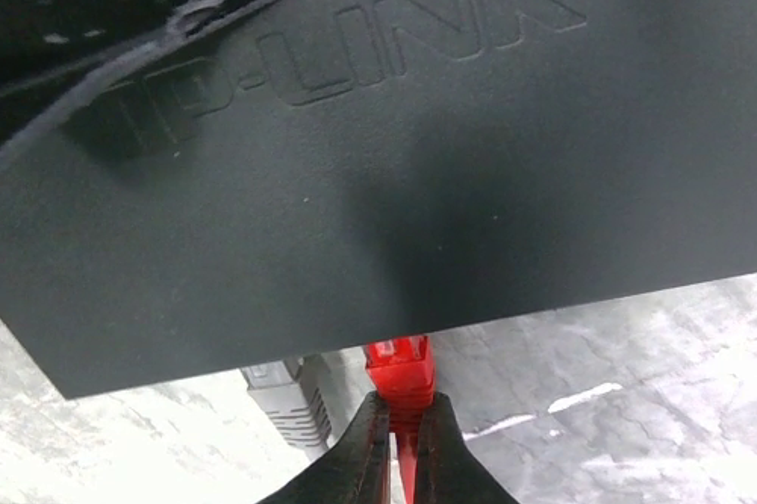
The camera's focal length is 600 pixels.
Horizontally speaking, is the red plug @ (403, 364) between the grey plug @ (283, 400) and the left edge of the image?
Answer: No.
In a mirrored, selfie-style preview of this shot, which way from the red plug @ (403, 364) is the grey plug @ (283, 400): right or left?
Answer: Right.
